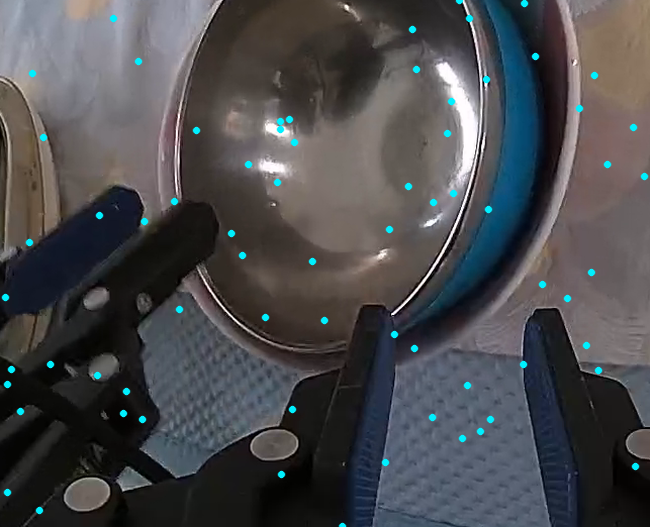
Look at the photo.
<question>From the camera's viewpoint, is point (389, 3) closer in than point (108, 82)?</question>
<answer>Yes.</answer>
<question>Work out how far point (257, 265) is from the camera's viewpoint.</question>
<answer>Estimated at 18.2 centimetres.</answer>
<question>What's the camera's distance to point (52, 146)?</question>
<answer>It's 35.7 centimetres away.</answer>
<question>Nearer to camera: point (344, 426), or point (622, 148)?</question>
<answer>Point (344, 426) is nearer the lens.</answer>
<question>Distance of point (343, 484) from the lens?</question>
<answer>The camera is 7.8 centimetres from point (343, 484).</answer>
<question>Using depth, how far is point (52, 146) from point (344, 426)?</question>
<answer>That's roughly 33.3 centimetres.</answer>
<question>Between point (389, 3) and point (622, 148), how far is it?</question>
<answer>Roughly 9.0 centimetres in a straight line.</answer>
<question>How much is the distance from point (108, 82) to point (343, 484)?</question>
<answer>The distance is about 30.7 centimetres.</answer>
